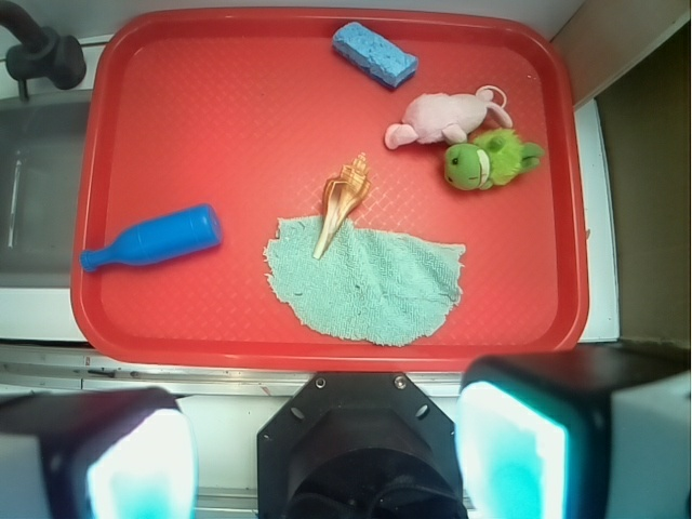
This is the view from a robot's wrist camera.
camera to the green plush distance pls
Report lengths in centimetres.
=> approx. 26.3 centimetres
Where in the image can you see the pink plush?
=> (449, 115)
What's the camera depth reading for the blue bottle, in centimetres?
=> approx. 25.7 centimetres
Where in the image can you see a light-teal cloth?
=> (368, 280)
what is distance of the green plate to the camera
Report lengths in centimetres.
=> can't see any green plate
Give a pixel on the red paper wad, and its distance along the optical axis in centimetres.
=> no red paper wad in this image
